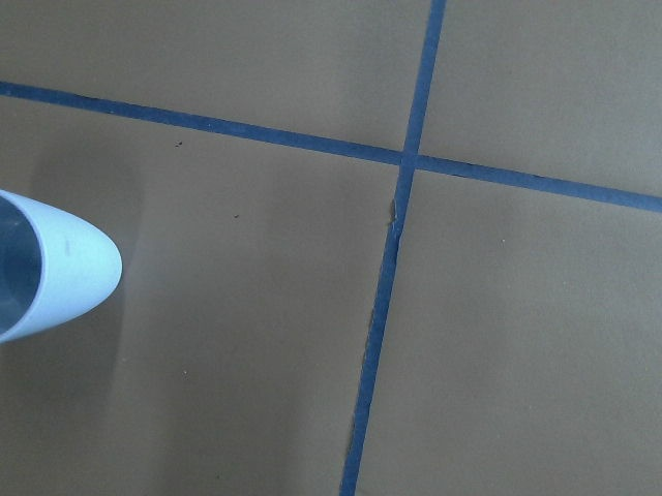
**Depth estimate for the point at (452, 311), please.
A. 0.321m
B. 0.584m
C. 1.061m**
A. 0.321m

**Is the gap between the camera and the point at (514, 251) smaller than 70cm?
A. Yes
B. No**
A. Yes

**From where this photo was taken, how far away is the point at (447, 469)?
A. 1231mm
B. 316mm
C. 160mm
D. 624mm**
B. 316mm

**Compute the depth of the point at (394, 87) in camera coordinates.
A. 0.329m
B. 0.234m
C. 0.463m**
A. 0.329m

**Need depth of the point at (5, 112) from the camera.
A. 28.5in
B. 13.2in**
B. 13.2in

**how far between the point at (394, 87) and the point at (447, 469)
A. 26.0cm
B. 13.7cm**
A. 26.0cm

